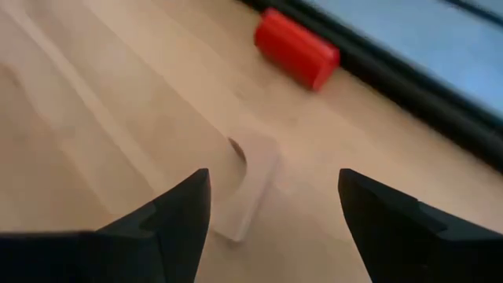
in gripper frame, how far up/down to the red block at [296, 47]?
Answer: up: 5.4 centimetres
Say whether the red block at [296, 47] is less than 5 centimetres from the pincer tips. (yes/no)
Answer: no
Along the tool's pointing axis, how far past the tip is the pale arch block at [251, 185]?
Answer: 5.4 centimetres
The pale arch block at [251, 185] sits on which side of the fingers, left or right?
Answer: left
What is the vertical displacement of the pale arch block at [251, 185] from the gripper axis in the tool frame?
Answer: down: 3.2 centimetres
